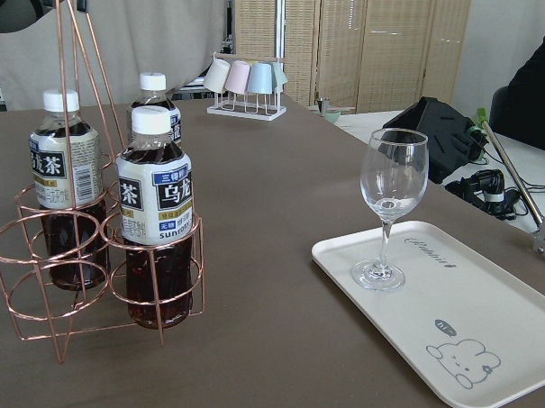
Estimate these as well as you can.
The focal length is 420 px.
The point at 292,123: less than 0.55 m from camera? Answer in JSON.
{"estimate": false}
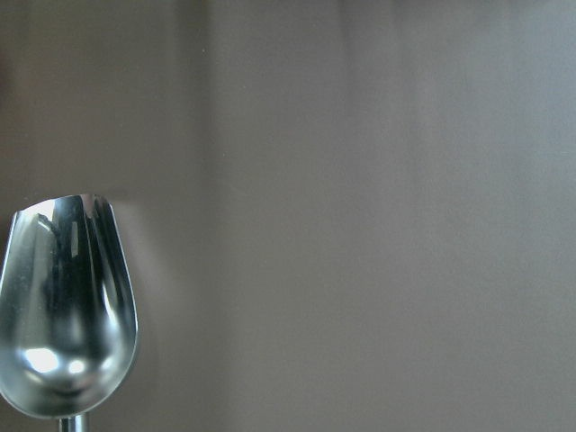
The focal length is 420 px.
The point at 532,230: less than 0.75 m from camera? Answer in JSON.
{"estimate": true}
